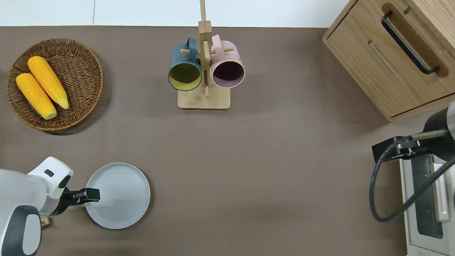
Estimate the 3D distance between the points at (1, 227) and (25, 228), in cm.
3.4
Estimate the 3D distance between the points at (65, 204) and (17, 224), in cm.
17.4
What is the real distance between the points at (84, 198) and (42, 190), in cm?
12.7
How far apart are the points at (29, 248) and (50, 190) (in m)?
0.124
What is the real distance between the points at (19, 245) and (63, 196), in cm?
17.9
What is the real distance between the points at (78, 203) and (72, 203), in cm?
1.5
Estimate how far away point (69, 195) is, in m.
0.682
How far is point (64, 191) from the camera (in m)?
0.670
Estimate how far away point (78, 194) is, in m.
0.705
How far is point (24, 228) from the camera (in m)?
0.500
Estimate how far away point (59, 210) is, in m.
0.660
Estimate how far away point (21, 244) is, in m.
0.489
